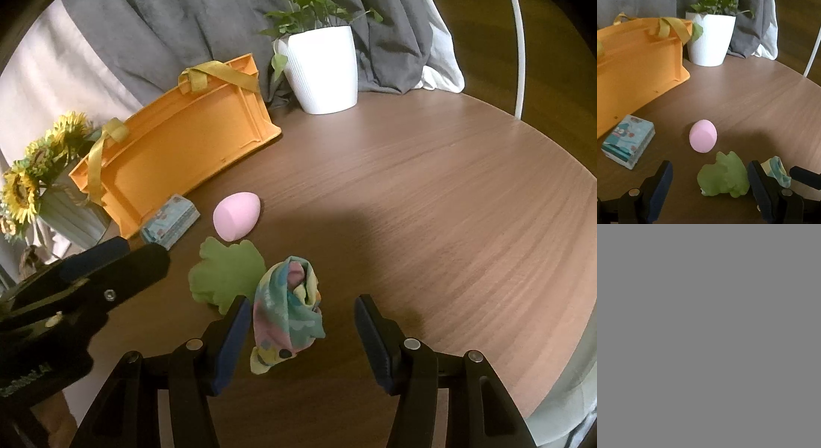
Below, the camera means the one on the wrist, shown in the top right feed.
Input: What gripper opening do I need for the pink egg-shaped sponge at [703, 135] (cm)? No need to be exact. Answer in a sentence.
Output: The pink egg-shaped sponge at [703, 135] measures 4 centimeters across.
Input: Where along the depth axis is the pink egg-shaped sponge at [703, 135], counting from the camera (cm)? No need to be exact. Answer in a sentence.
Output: From the lens, the pink egg-shaped sponge at [703, 135] is about 19 centimeters away.
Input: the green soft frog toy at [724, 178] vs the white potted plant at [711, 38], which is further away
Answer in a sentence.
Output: Of the green soft frog toy at [724, 178] and the white potted plant at [711, 38], the one sitting further away is the white potted plant.
